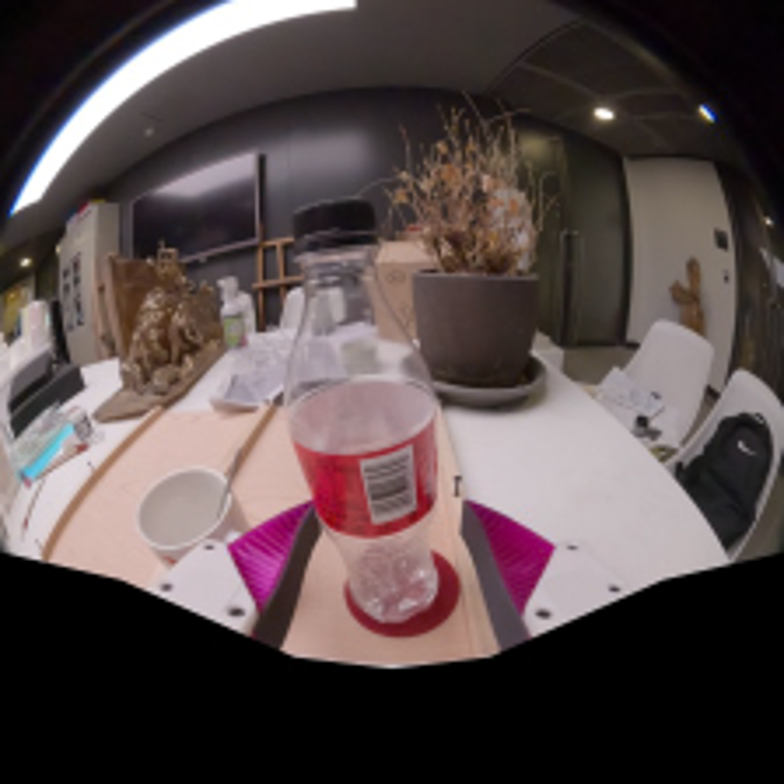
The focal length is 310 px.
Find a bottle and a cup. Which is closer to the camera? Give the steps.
Bottle: at (362, 400), depth ≈ 10.4 cm
Cup: at (176, 512), depth ≈ 19.7 cm
Comparison: 10.4 < 19.7
Closer to the camera: bottle
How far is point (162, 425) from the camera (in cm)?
45.0
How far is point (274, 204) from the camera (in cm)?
202.8
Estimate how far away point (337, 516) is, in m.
0.120
